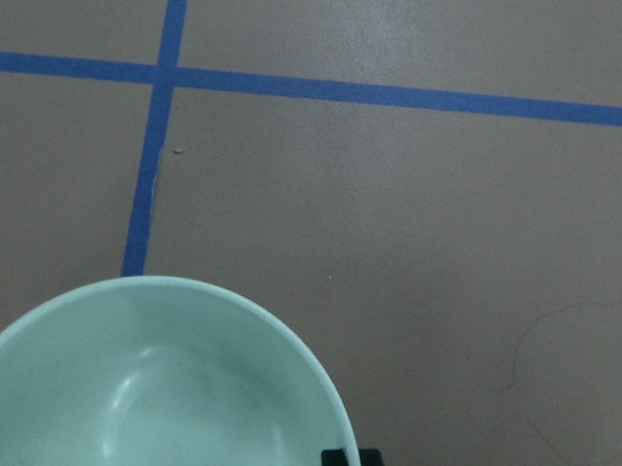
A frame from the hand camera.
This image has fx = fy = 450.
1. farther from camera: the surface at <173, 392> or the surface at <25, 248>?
The surface at <25, 248>.
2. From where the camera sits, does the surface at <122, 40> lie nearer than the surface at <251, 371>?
No.
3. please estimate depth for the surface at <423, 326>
217mm.
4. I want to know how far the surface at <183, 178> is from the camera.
230mm.
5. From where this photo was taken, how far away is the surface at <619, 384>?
212mm.
